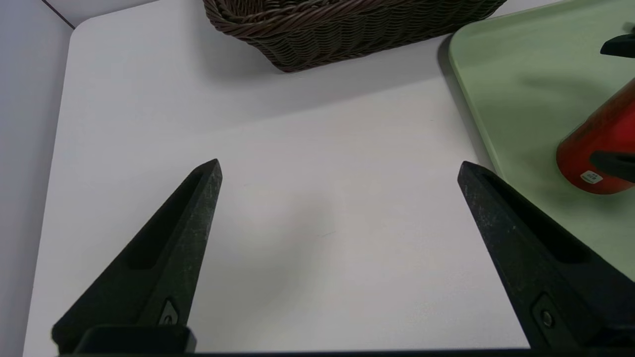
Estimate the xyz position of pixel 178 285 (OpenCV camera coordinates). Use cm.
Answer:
(-3.4, 2.6, 7.9)

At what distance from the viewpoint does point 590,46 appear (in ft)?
0.98

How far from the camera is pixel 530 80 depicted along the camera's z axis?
29.4cm

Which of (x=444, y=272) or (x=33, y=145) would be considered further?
(x=33, y=145)

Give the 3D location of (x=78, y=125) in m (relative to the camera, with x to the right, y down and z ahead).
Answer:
(-0.268, -0.062, 0.355)

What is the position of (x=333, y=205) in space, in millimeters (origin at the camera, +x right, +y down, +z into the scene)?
(14, 22, 280)

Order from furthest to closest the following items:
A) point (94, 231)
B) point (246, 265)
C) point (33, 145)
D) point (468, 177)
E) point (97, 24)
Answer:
1. point (97, 24)
2. point (33, 145)
3. point (94, 231)
4. point (246, 265)
5. point (468, 177)

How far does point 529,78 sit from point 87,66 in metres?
0.49

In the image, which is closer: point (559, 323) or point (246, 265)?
point (559, 323)

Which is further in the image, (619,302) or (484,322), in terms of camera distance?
(484,322)

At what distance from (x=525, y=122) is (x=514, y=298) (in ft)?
0.80

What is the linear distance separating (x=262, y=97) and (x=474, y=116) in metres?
0.20

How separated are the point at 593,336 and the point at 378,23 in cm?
26.6

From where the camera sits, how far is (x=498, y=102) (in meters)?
0.29

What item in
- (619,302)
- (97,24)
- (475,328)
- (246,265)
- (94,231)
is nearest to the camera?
(619,302)

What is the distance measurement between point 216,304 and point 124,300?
22.0cm

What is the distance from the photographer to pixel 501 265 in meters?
0.10

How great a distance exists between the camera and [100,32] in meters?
0.41

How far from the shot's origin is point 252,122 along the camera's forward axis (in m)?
0.32

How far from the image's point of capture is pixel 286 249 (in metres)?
0.27

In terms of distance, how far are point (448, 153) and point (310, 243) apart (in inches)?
5.68

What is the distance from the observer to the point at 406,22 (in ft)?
0.93

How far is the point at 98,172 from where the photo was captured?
32.8 centimetres
